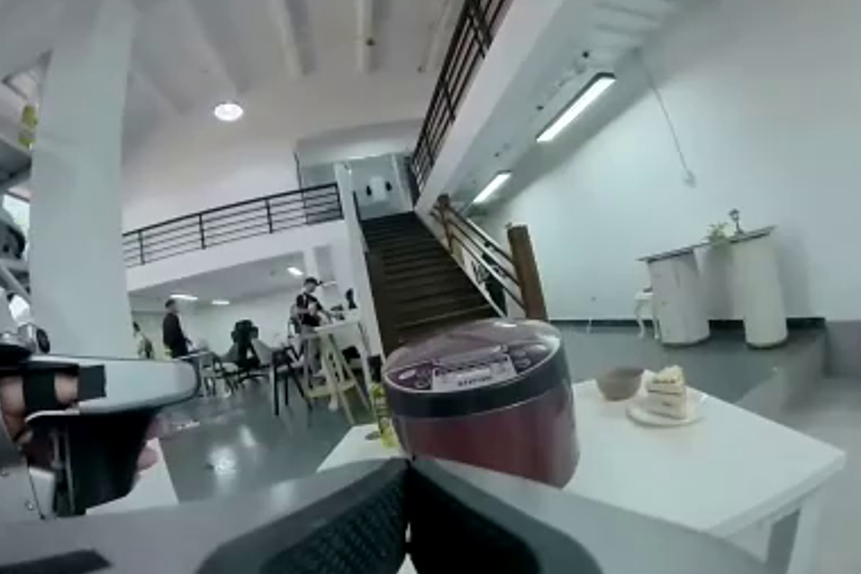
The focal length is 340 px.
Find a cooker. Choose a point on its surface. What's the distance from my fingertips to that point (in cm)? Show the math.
Where the fingertips would meet: pixel (396, 453), depth ≈ 10.7 cm
Cooker: pixel (479, 395), depth ≈ 33.5 cm
Forward = object depth - fingertip depth = 33.5 - 10.7 = 22.8 cm
Right of the fingertips ≈ 6.9 cm
Down from the fingertips ≈ 5.2 cm
Straight-line distance = √(forward² + right² + down²) = √(22.8² + 6.9² + 5.2²) = 24.4 cm
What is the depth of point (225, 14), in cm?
446.6
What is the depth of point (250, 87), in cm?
657.1
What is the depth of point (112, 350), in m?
0.862
